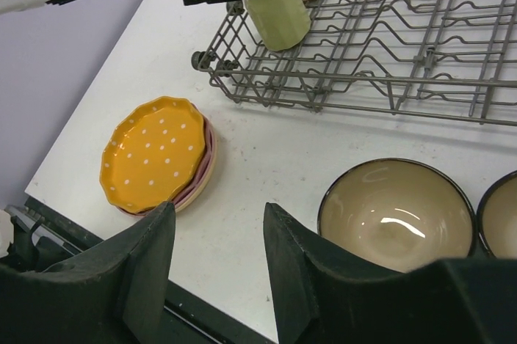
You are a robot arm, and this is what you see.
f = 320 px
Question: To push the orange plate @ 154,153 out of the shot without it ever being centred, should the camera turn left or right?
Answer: right

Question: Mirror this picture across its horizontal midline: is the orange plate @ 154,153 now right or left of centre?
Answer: left

